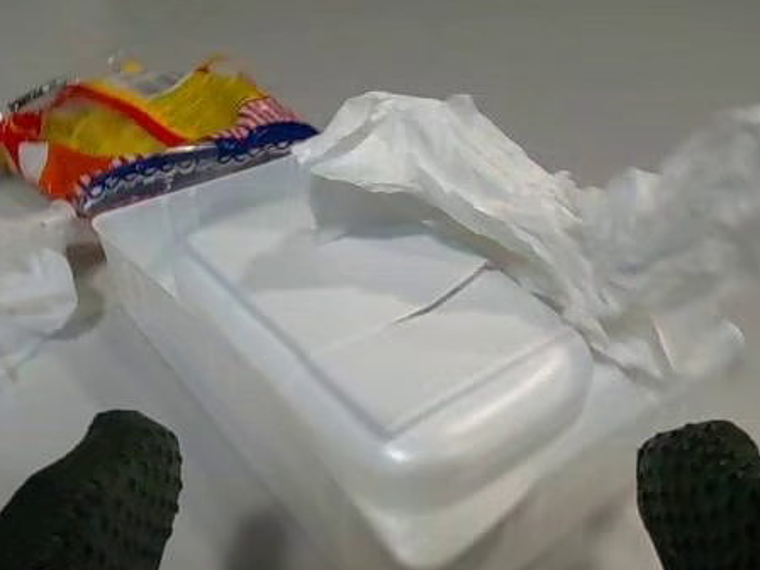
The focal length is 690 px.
The white foam box — how wide is it in reality, in inches? I'd put it at 3.1 inches.
Tell me how far into the scene the white foam box sits, measured from the camera. Give it in inches. I'd say 5.4 inches.
